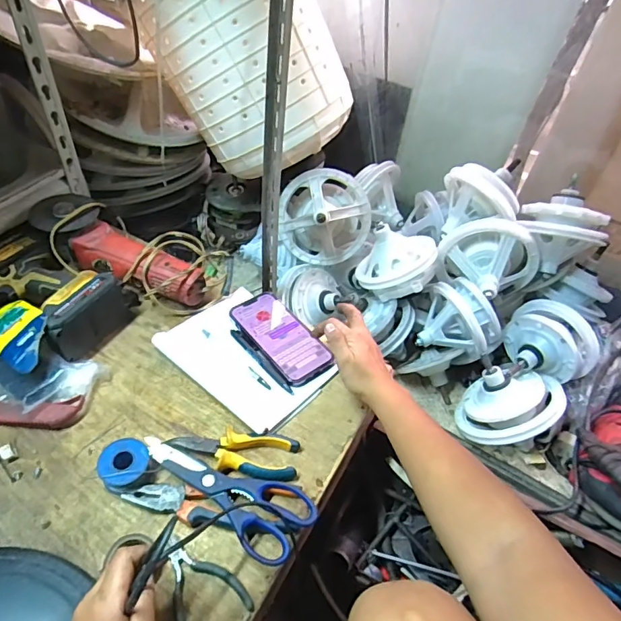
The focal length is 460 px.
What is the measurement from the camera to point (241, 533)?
47.7 centimetres

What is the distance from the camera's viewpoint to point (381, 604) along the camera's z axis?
1.057ft

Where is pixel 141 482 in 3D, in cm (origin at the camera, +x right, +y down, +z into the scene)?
(-18.9, 19.3, 51.6)

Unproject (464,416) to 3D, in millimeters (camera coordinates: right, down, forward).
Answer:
(255, 176, 762)

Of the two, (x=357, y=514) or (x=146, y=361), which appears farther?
(x=357, y=514)

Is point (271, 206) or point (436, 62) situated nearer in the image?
point (271, 206)

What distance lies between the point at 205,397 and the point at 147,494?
13.7cm

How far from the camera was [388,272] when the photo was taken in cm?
77.7

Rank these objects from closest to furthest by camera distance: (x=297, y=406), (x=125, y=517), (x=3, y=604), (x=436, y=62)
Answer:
(x=3, y=604) → (x=125, y=517) → (x=297, y=406) → (x=436, y=62)

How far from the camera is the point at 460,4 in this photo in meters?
0.890

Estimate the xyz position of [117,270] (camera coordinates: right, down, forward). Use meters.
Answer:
(-0.290, -0.060, 0.691)

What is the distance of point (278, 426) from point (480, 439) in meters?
0.363

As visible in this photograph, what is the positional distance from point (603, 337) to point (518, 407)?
8.60 inches

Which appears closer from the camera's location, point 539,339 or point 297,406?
point 297,406

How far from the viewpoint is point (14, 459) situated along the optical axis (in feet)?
1.735

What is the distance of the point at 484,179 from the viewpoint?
774 millimetres

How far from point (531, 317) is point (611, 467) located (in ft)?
0.786

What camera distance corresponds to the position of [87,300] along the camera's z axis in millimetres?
603

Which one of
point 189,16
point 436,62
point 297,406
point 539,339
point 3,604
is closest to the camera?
point 3,604

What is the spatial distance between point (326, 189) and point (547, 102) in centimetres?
63.5

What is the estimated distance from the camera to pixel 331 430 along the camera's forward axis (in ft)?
1.926

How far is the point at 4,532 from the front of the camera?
0.479 meters

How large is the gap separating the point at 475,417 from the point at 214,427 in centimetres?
42.3
